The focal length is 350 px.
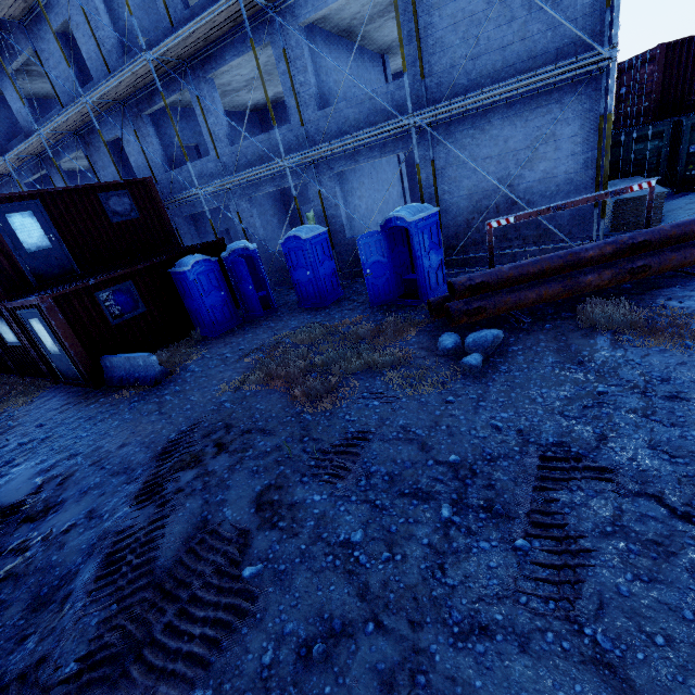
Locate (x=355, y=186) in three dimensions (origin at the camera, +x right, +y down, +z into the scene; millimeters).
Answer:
(331, -6551, 14117)

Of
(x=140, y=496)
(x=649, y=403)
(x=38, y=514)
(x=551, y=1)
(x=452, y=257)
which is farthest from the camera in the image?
(x=452, y=257)

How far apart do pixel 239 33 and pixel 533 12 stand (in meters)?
8.39

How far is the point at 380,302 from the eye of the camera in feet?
31.3

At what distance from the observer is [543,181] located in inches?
369

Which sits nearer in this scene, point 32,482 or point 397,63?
point 32,482

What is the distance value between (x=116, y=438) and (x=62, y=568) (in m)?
2.65

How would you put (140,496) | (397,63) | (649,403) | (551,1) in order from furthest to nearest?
(397,63), (551,1), (140,496), (649,403)

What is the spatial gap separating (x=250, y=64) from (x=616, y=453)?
16.8 m

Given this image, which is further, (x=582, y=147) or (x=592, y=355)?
(x=582, y=147)

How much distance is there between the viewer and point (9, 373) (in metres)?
12.1

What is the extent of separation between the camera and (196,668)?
2977mm

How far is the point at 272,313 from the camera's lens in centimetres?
1183

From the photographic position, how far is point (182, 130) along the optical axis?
53.2 feet

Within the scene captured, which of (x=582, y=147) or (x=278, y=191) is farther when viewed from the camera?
(x=278, y=191)

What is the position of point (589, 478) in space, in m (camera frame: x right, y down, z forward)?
(2.51, 1.36, 3.62)

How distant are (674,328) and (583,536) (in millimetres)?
4259

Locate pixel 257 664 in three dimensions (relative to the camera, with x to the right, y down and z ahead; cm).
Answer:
(-74, 263, 288)

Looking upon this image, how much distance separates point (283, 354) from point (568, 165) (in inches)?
345

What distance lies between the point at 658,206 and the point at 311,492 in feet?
40.8

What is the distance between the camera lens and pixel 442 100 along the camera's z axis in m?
9.36

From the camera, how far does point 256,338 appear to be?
992 centimetres

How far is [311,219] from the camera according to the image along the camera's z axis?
28531 mm
